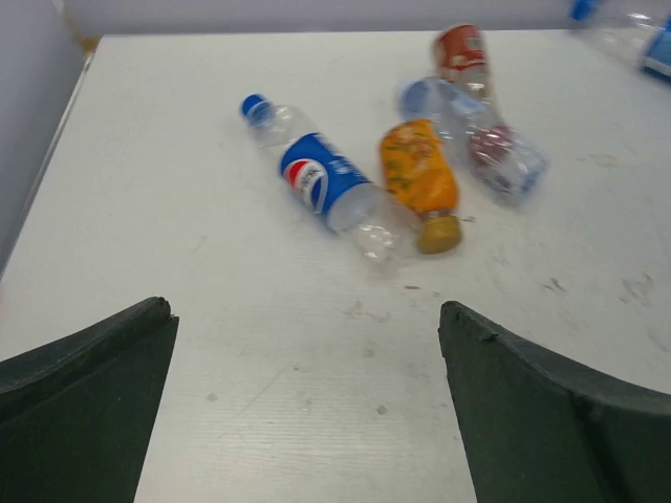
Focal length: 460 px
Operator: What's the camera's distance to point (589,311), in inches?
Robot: 15.3 inches
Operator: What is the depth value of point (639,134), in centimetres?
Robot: 48.0 centimetres
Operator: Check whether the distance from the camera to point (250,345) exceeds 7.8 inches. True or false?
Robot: true
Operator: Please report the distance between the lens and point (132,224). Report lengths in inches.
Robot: 17.6 inches
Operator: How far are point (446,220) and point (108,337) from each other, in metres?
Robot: 0.327 metres
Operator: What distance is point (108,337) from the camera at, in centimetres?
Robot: 10.3 centimetres
